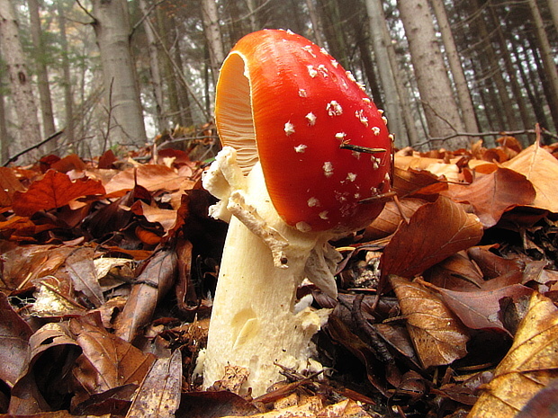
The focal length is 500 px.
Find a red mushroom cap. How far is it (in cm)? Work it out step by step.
Pixel: (303, 130)
Edge pixels: (240, 40), (368, 222)
Apparent size = √((368 - 240)² + (222 - 40)²) = 223 px
True size ≈ 7.9 cm
Depth = focal length × true size / apparent size = 500 × 7.9 / 223 = 17.7 cm
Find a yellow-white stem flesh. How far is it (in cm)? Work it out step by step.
Pixel: (261, 289)
Edge pixels: (259, 167), (261, 394)
Apparent size = √((261 - 259)² + (394 - 167)²) = 227 px
True size ≈ 9.1 cm
Depth = focal length × true size / apparent size = 500 × 9.1 / 227 = 20.0 cm
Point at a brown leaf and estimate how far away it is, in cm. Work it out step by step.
Pixel: (430, 238)
Edge pixels: (382, 266), (471, 214)
Apparent size = √((471 - 382)² + (266 - 214)²) = 103 px
True size ≈ 4.7 cm
Depth = focal length × true size / apparent size = 500 × 4.7 / 103 = 22.8 cm
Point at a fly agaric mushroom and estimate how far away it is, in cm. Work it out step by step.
Pixel: (287, 197)
Edge pixels: (255, 394), (309, 40)
Apparent size = √((309 - 255)² + (394 - 40)²) = 358 px
True size ≈ 13.5 cm
Depth = focal length × true size / apparent size = 500 × 13.5 / 358 = 18.9 cm
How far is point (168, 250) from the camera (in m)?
0.26
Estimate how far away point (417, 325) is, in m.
0.20
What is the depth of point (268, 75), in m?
0.17
